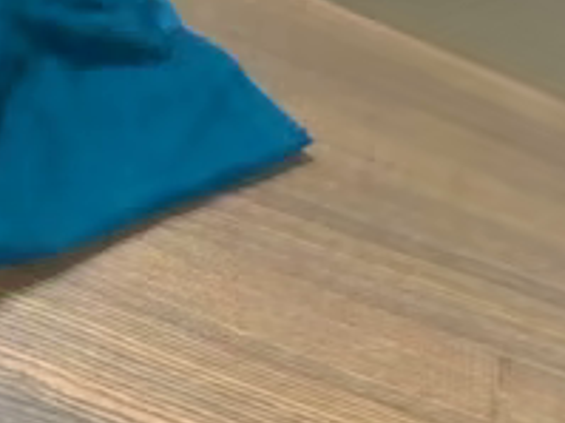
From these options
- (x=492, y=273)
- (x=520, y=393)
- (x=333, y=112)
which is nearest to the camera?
(x=520, y=393)

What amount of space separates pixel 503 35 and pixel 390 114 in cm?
13.4

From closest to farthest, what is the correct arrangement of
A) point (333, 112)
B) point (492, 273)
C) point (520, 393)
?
point (520, 393)
point (492, 273)
point (333, 112)

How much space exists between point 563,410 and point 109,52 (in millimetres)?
255

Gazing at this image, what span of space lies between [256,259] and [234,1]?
0.760ft

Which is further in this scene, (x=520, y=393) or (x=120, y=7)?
(x=120, y=7)

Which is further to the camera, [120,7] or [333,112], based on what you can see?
[333,112]

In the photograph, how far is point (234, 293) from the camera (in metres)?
0.366

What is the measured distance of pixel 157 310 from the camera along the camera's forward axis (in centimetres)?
34.7

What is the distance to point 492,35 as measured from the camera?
23.61 inches

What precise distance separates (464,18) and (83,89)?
0.286m

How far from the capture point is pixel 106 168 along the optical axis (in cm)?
38.3

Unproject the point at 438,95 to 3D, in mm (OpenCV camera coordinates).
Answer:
(96, -72, 557)

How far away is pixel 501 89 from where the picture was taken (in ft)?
1.949

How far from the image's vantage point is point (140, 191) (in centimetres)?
38.1

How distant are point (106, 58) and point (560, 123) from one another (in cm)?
30.5

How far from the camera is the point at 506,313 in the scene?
0.411 m

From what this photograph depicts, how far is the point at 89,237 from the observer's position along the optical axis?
35.7 cm

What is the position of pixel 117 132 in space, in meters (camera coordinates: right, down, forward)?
(-0.068, -0.034, 0.401)

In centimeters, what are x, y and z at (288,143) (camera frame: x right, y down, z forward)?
(0.4, -3.3, 44.1)

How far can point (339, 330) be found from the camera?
1.210 ft

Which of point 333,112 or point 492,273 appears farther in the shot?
point 333,112

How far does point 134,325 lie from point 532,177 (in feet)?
0.883
